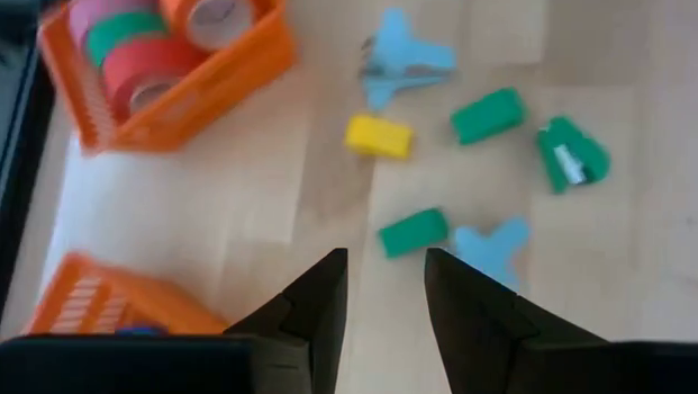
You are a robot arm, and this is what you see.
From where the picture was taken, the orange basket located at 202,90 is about 22.5cm away.
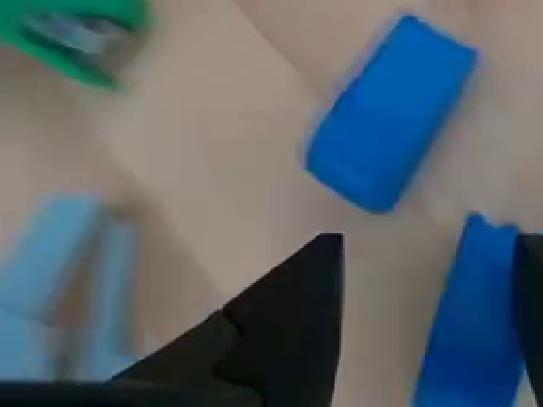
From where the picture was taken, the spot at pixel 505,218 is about 12.6cm away.
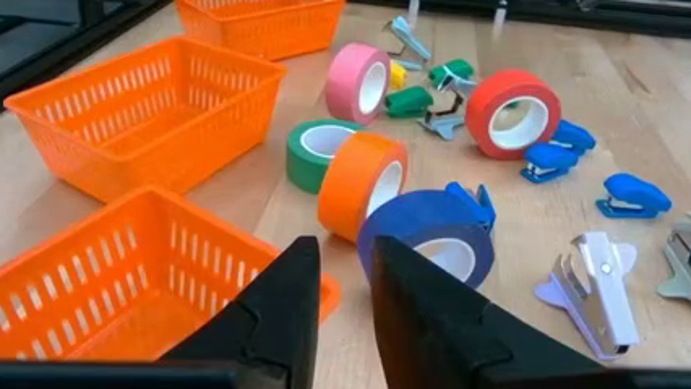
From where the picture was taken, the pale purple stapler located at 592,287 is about 26.1cm away.
